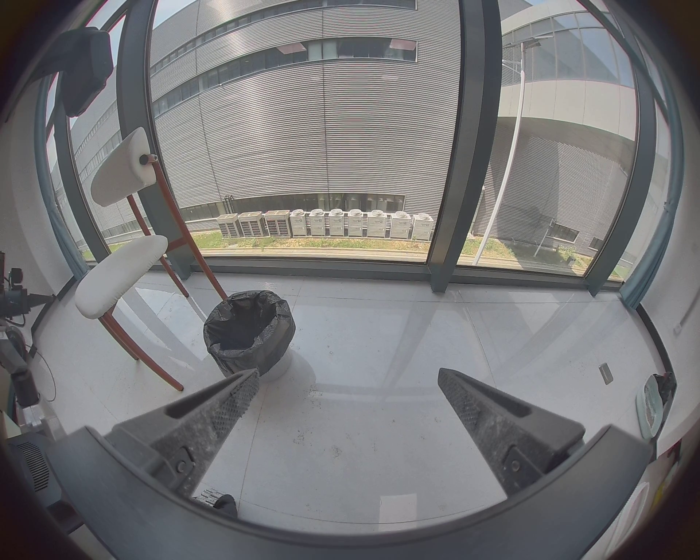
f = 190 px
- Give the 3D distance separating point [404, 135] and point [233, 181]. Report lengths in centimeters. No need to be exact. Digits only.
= 78
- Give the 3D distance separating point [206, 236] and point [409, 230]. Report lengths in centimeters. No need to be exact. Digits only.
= 114
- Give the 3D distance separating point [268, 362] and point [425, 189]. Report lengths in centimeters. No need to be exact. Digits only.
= 85
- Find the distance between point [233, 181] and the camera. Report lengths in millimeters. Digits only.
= 744
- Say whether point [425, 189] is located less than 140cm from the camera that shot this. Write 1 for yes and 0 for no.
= 1
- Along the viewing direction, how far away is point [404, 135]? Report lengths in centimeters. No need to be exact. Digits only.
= 60
